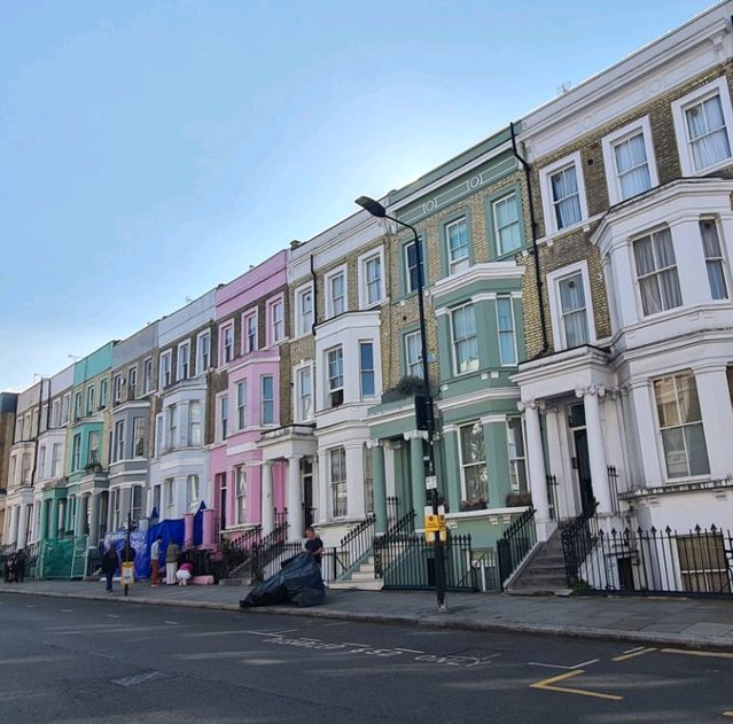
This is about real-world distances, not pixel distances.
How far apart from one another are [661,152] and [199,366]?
2233 cm

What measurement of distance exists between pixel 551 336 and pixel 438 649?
1074cm

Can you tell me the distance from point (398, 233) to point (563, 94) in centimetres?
673

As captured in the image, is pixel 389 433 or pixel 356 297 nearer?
pixel 389 433

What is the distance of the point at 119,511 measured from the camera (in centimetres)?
3487

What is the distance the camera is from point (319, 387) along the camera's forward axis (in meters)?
24.8

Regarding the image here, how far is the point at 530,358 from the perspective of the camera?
721 inches

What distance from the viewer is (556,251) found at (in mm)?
19236

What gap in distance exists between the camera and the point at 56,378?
46.5 meters

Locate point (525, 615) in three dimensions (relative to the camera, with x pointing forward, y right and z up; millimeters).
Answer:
(12107, 2668, -4243)

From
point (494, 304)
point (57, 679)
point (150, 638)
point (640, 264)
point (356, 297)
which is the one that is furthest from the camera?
point (356, 297)

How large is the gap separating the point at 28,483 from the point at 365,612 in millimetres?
38190

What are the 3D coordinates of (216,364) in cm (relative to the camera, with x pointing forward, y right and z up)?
(3195, -664, -10)

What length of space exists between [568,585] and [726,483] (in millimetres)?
3642

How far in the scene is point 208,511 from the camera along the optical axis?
28984 mm

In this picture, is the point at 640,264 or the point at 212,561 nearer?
the point at 640,264

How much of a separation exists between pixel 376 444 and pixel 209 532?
34.2 ft

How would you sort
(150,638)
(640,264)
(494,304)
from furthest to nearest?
(494,304)
(640,264)
(150,638)

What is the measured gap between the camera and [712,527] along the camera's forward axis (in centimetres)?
1227

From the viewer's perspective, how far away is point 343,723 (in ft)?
20.7

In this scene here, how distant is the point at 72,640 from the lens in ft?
40.1

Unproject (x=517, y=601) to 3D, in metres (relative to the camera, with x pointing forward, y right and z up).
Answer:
(13.83, 2.89, -4.58)
